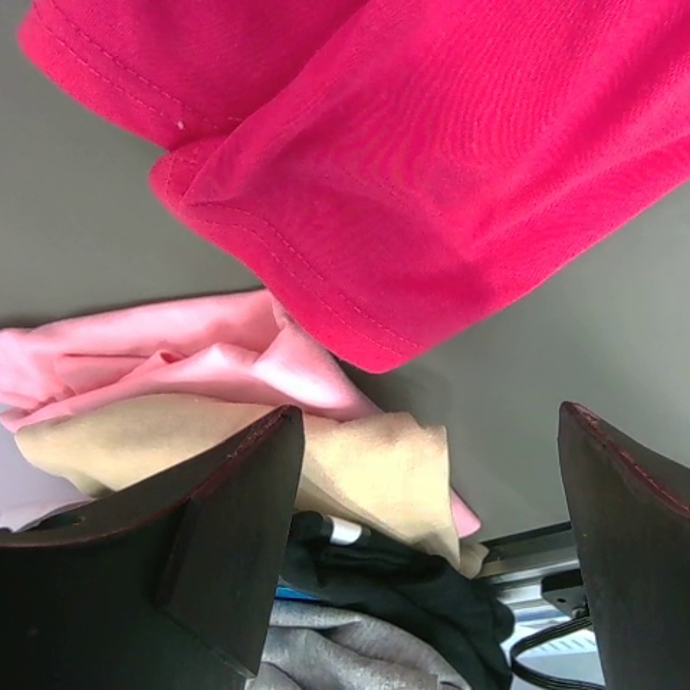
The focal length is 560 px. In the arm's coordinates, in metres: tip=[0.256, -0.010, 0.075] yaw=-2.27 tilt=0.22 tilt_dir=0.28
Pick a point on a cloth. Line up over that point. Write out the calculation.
Cloth: at (380, 578)
Spot straight below the gripper: (455, 307)
Gap right in the picture ≈ -0.022 m
Gap up in the picture ≈ -0.107 m
Picture right, in the arm's axes = (cos(yaw), sin(yaw)) = (cos(-2.27), sin(-2.27)) = (-0.644, -0.765)
Picture up, in the arm's axes = (-sin(yaw), cos(yaw)) = (0.765, -0.644)
Move = gap right × picture right + gap up × picture up = -0.022 × (-0.644, -0.765) + (-0.107) × (0.765, -0.644) = (-0.068, 0.086) m
New position = tip + move = (0.256, -0.010) + (-0.068, 0.086) = (0.188, 0.076) m
Distance to move = √((-0.068)² + 0.086²) = 0.110 m
Lined up before the move (within 0.02 m)? 0.110 ≥ 0.02, so no
